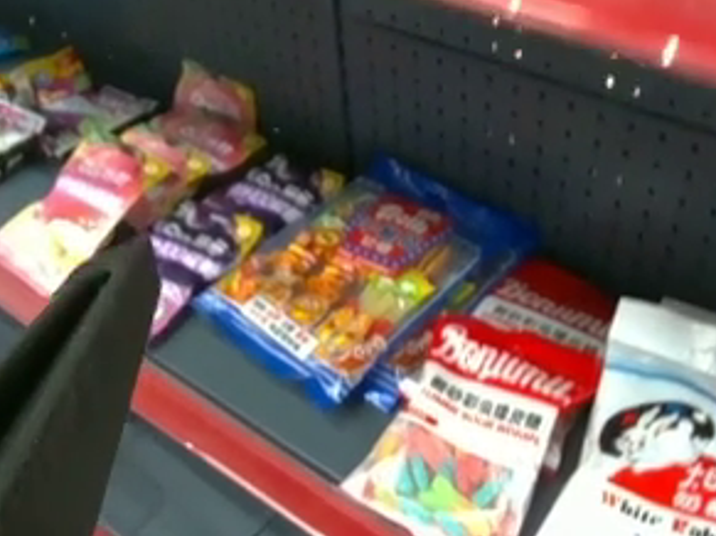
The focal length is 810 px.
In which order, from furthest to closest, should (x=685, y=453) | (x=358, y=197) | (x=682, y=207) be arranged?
(x=358, y=197) → (x=682, y=207) → (x=685, y=453)

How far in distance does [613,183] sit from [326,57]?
0.293 metres

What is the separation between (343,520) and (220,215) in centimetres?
32.9

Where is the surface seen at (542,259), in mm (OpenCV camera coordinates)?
(167, -7, 716)

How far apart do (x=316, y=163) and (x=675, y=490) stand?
0.502 m

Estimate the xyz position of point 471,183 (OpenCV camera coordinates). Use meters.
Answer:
(0.105, -0.075, 0.729)

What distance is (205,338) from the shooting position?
661 millimetres

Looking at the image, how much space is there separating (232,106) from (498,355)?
44.8 cm

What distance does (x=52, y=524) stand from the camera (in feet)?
0.303

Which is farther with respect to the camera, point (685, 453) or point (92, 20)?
point (92, 20)

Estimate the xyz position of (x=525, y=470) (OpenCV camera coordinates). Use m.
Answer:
(0.110, 0.132, 0.517)

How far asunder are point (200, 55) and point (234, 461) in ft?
1.542

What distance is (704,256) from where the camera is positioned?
2.027 ft

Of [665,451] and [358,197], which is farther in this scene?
[358,197]

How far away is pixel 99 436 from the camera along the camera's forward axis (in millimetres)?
106

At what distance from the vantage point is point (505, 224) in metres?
0.698

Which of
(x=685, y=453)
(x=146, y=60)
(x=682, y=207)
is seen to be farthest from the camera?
(x=146, y=60)

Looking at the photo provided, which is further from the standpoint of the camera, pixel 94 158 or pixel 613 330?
pixel 94 158

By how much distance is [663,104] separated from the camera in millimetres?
569

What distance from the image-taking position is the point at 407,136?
29.50 inches

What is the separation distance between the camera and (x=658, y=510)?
48.6cm

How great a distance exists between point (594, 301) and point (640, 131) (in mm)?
143

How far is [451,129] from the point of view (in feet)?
2.330
